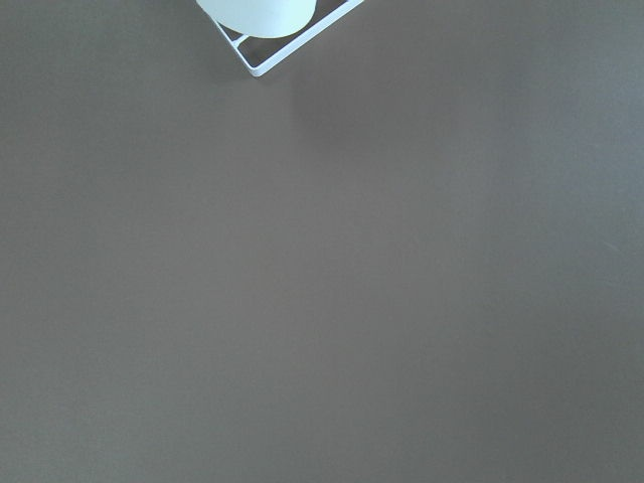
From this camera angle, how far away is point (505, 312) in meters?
0.316

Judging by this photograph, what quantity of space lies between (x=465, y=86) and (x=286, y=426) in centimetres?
26.0

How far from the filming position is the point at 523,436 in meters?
0.315

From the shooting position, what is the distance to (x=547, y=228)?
31.6 cm

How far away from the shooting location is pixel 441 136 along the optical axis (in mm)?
316

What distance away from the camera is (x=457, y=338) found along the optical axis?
1.037ft

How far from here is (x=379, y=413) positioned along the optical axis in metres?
0.316

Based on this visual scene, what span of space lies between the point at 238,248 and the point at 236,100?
0.330 feet

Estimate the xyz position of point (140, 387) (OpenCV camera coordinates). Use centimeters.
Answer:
(-12.4, 9.8, 31.9)

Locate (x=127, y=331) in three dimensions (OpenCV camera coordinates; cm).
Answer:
(-13.3, 6.0, 31.9)

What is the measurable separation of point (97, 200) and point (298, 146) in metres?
0.143

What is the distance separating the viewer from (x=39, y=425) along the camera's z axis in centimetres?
32.0

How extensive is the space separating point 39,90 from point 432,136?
0.890 ft

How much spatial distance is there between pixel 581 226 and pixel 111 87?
0.334 metres

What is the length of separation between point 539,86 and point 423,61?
80 millimetres

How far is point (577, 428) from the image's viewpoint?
12.39 inches

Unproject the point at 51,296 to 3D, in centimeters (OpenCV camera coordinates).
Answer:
(-18.5, 3.6, 32.0)

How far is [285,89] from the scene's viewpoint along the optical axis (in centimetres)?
31.8
